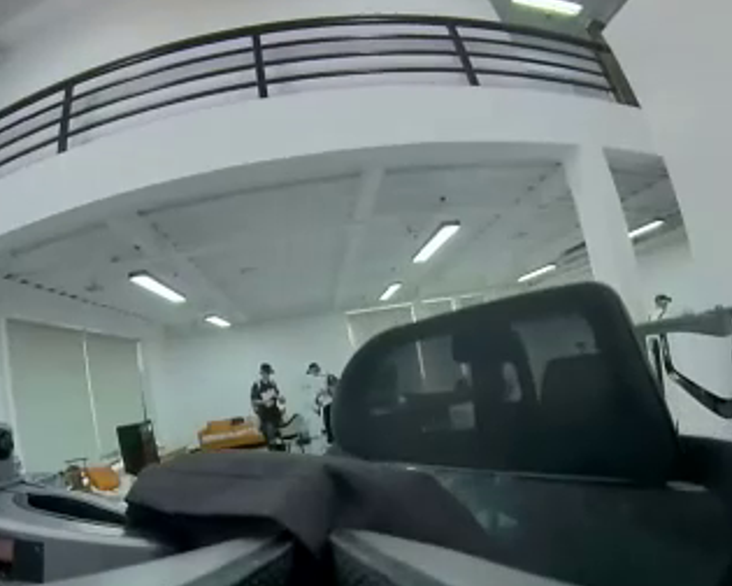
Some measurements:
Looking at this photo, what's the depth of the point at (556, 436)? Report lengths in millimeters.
The camera is 272 millimeters from the point at (556, 436).

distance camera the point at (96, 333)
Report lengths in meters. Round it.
The depth is 4.18 meters.

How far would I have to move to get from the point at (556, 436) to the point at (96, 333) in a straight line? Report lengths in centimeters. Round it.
I get 563 centimeters.

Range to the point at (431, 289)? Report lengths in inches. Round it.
It's about 218 inches away.

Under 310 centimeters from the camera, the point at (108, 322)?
No

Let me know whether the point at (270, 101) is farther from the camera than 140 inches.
No

